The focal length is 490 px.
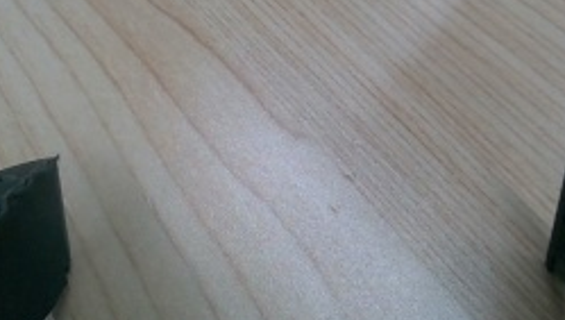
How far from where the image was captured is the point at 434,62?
118 millimetres

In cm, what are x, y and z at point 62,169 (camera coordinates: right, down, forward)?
(-4.7, 0.2, 10.3)

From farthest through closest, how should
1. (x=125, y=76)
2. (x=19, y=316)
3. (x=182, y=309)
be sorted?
(x=125, y=76)
(x=182, y=309)
(x=19, y=316)

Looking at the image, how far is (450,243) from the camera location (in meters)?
0.099

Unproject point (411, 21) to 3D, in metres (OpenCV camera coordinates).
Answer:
(0.032, -0.034, 0.123)

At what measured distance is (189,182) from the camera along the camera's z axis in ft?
0.336

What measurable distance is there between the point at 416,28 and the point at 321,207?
0.175ft

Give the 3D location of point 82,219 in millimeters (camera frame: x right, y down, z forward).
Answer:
(-40, 12, 99)

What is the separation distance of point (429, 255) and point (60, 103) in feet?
0.283

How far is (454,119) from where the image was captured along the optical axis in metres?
0.111

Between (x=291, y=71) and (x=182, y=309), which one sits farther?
(x=291, y=71)

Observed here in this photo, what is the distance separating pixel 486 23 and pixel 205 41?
0.070 metres

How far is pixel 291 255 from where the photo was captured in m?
0.097

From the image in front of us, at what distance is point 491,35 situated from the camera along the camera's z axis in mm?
122

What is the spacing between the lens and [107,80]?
113mm

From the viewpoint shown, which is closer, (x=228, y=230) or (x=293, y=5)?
(x=228, y=230)

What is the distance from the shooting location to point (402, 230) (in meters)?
0.100

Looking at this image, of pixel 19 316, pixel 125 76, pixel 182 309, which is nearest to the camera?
pixel 19 316

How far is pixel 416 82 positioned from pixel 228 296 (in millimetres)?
64

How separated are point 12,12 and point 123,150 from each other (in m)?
0.051

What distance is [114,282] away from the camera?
93 mm

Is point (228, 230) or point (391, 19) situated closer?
point (228, 230)
